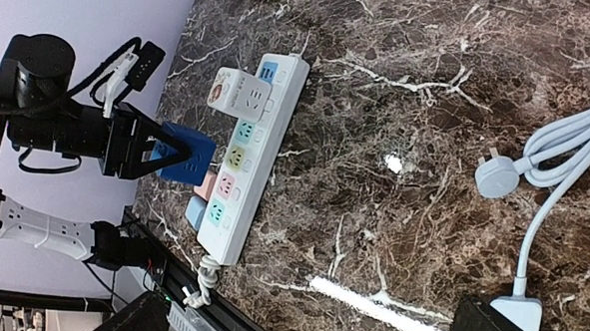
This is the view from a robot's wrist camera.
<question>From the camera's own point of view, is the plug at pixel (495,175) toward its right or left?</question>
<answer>Right</answer>
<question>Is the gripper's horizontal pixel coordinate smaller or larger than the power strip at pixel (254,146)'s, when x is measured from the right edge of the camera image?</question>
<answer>Smaller</answer>
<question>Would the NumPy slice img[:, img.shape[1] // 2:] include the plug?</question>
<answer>Yes</answer>
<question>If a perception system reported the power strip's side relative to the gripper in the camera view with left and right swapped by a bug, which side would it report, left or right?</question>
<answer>Right</answer>
